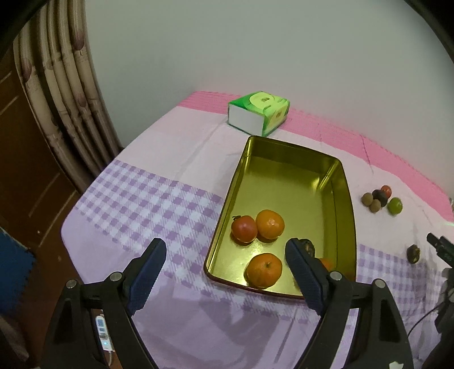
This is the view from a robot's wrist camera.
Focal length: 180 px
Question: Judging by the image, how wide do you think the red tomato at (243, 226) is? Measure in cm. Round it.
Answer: About 3 cm

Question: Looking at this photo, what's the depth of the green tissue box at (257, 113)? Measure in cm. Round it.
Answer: About 33 cm

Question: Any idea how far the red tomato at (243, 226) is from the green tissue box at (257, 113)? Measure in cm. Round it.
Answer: About 24 cm

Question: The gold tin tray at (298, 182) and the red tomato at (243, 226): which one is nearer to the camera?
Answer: The red tomato

